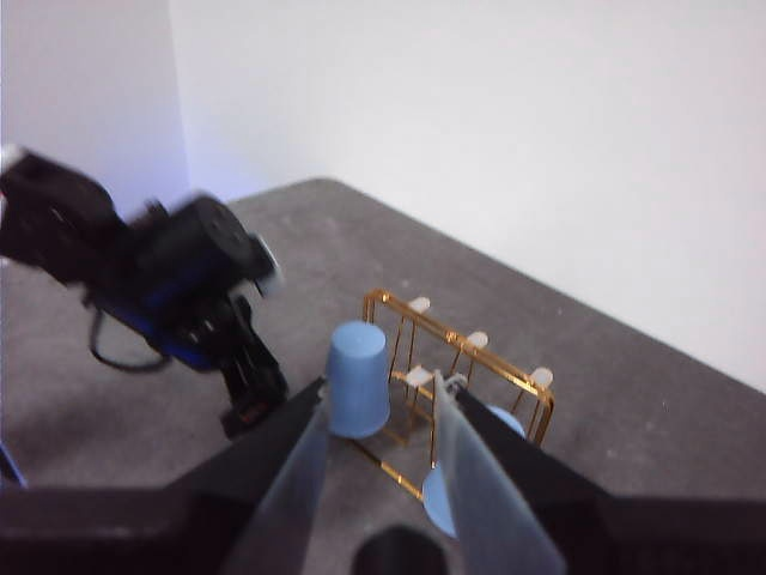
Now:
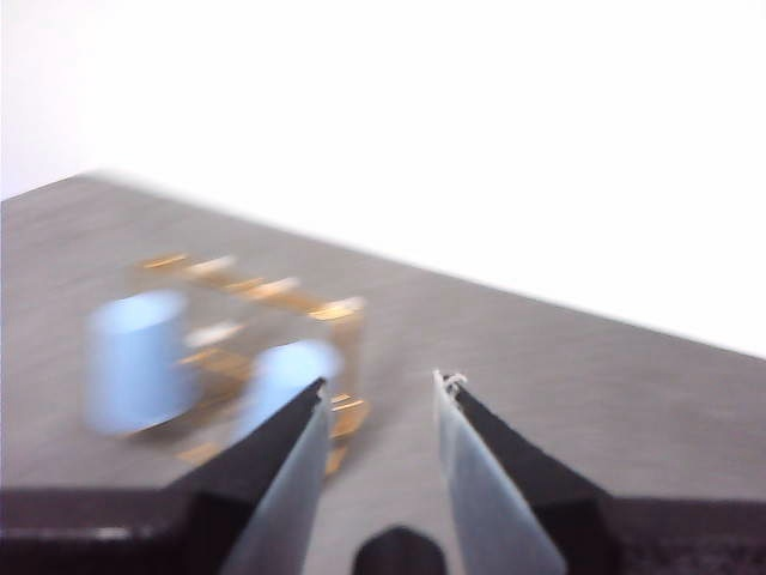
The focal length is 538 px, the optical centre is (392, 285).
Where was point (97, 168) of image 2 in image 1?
[339, 172]
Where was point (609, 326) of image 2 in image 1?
out of view
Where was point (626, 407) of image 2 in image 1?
out of view
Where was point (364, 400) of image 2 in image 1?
hidden
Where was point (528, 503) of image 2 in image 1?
on the gripper
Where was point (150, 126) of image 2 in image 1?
[391, 143]
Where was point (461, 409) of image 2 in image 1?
on the gripper
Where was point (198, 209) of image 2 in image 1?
[416, 224]
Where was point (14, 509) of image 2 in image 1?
on the gripper
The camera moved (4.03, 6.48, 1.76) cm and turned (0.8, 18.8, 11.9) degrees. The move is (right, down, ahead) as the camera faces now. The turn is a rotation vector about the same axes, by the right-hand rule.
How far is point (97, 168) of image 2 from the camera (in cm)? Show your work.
In image 1: (339, 172)
Lens distortion: small
Corrected for the turn = (339, 172) rotated by (-0.8, -18.8, -11.9) degrees = (125, 203)
Shift in y = 203 - 168 = 35 px
Pixels from centre = 203 - 285 = -82 px
Depth = (focal length · move down - pixels from centre · move ahead) / shift = (538 · 6.48 - (-82) · 1.76) / 35 = (3486.24 - (-144.32)) / 35 = 3630.56 / 35 = 103.7 cm
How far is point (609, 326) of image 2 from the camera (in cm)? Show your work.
In image 1: out of view, so can't triangulate
Depth by eye ≈ 83.2 cm
